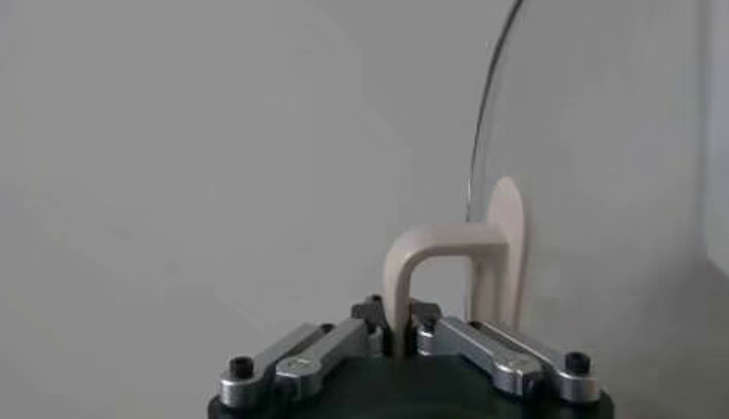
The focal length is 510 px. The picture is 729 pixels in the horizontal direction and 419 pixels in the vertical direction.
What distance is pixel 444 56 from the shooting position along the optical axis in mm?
583

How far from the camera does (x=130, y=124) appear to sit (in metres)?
0.66

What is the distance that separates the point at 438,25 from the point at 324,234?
29.8 cm

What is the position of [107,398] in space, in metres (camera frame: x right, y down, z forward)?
(-0.418, 0.305, 0.827)

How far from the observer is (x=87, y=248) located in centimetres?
74.3

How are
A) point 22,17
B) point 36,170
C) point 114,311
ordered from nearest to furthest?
1. point 22,17
2. point 36,170
3. point 114,311

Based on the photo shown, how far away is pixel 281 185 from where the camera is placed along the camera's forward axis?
66.0cm

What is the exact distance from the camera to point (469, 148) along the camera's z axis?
61.7cm

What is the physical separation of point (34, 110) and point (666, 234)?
833 millimetres

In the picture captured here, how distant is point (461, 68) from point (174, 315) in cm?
53.6

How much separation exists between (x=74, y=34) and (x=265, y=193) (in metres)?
0.31

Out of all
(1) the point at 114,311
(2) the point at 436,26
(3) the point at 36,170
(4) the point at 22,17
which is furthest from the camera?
(1) the point at 114,311

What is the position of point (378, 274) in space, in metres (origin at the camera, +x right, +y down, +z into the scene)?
(0.019, 0.087, 0.687)

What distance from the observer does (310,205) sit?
0.67 m

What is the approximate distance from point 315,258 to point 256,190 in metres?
0.12

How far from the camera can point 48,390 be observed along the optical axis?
84.3 cm

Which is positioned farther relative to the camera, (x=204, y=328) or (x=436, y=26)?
(x=204, y=328)

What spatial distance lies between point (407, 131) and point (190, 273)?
0.37 metres

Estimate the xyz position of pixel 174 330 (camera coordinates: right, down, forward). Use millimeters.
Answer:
(-285, 181, 767)

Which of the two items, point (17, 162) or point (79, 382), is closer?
point (17, 162)

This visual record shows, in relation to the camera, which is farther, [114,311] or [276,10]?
[114,311]

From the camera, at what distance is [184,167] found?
0.67 meters

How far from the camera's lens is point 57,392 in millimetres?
841
